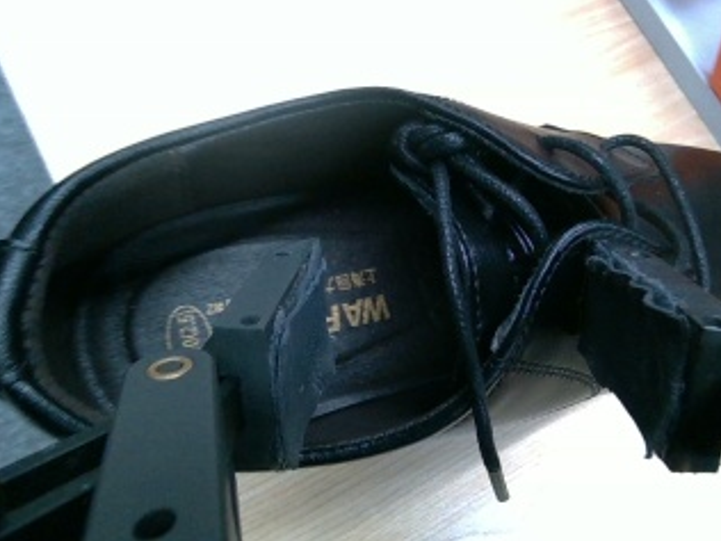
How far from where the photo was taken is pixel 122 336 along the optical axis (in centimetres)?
13.7

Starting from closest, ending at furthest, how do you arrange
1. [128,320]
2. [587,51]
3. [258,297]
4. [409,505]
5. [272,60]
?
1. [258,297]
2. [128,320]
3. [409,505]
4. [272,60]
5. [587,51]

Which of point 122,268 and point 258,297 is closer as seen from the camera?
point 258,297

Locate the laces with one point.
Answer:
(459, 259)

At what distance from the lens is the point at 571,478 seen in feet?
0.615

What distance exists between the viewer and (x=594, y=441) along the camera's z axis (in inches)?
7.52

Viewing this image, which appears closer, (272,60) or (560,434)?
(560,434)

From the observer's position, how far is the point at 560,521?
7.24 inches

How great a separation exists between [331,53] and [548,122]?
4.04 inches

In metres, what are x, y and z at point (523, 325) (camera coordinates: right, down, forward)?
(0.034, 0.011, 0.099)

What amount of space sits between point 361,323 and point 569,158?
0.078 meters

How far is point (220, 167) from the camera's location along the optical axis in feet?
0.435

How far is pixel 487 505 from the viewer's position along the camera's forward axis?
183 millimetres

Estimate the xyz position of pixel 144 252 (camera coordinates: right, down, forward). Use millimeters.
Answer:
(-61, -5, 146)

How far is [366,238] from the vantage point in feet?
0.527

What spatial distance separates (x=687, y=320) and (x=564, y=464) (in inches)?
5.55

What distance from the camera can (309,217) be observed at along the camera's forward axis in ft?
0.513

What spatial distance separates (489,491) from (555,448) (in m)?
0.032
